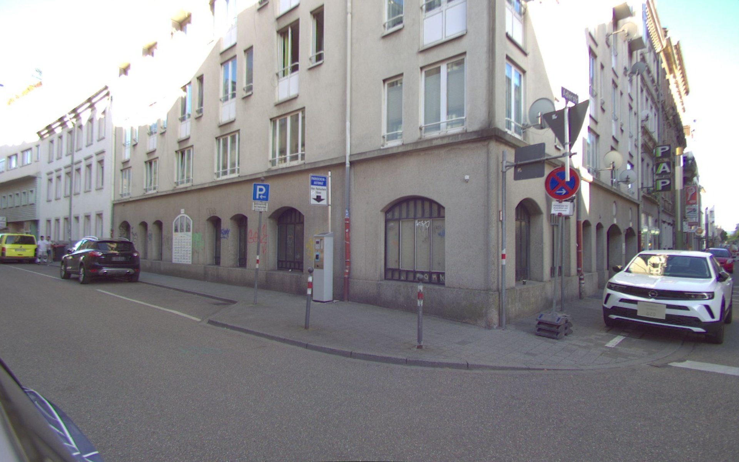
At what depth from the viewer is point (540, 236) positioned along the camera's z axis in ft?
30.3

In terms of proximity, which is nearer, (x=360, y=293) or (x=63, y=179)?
(x=360, y=293)

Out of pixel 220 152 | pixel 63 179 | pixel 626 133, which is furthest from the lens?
pixel 63 179

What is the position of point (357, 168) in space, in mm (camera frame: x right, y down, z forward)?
(-150, -1452, 9424)

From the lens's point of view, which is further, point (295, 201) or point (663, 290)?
point (295, 201)

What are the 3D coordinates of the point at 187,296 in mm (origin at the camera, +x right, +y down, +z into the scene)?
(-5383, 1981, 11699)

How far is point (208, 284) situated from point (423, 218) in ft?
29.5

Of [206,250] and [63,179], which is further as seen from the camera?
[63,179]

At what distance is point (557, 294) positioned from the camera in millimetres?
9521

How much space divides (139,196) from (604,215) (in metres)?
20.3

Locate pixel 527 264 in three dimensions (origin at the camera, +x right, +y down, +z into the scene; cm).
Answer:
(398, 83, 937)

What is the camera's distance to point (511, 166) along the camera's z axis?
7.14m

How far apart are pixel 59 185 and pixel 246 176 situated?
81.9 feet

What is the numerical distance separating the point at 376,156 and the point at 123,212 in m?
17.2

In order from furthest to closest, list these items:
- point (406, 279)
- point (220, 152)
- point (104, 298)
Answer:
point (220, 152) → point (104, 298) → point (406, 279)

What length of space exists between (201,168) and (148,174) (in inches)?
222

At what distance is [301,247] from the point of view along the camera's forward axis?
13.1 meters

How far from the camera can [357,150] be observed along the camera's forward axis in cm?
945

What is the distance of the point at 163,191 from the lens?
17.0 m

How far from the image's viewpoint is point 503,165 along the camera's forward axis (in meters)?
7.47

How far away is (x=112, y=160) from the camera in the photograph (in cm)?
2137

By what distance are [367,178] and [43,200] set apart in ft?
109

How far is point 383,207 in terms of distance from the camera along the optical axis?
8923 millimetres
